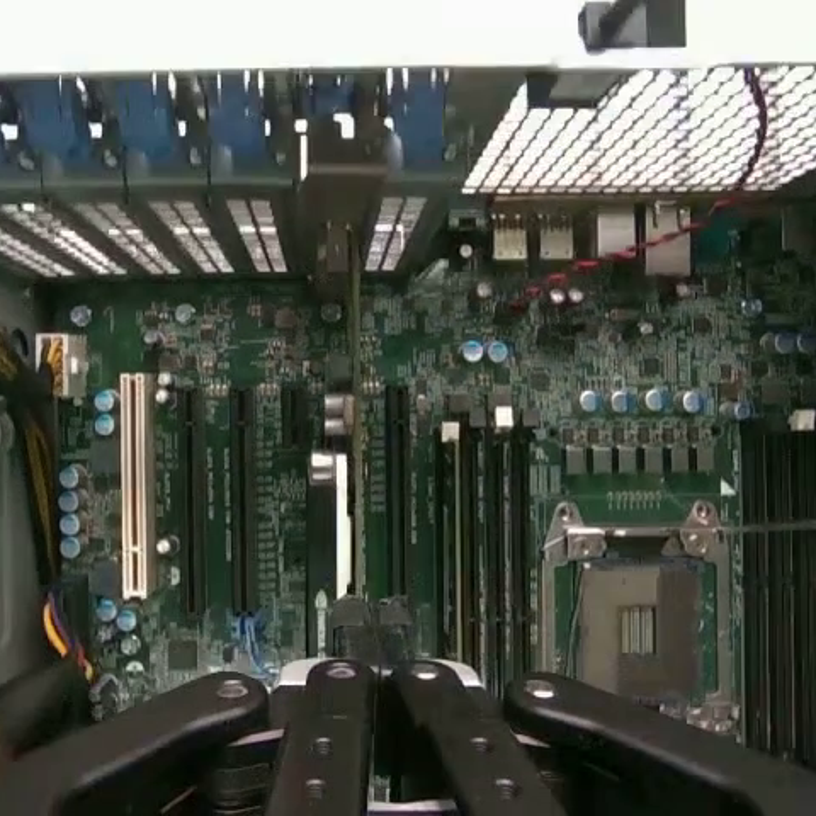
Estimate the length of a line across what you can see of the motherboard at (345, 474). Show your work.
Actual span ≈ 27.2 cm
Opposite edges: (59, 477), (743, 472)
Apparent span = √((743 - 59)² + (477 - 472)²) = 684 px
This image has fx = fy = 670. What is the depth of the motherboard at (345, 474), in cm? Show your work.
Depth = focal length × actual span / apparent span = 670 × 27.2 / 684 = 26.6 cm
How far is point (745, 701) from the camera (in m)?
0.265
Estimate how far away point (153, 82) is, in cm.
14.4
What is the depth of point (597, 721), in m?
0.092
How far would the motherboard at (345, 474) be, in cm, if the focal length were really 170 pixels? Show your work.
Depth = focal length × actual span / apparent span = 170 × 27.2 / 684 = 6.8 cm
